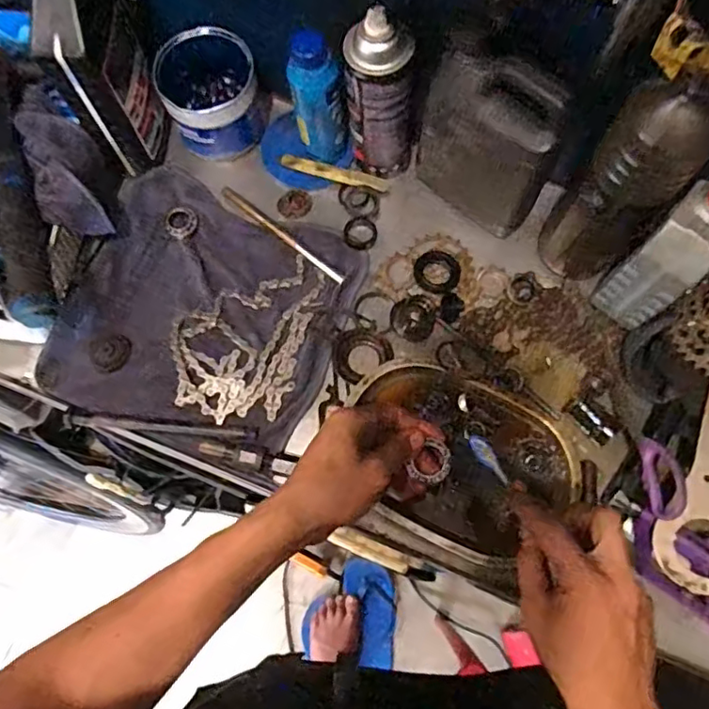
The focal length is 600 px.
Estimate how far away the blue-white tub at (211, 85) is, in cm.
64.7
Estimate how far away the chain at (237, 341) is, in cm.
60.4
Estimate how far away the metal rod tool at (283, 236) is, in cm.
64.6
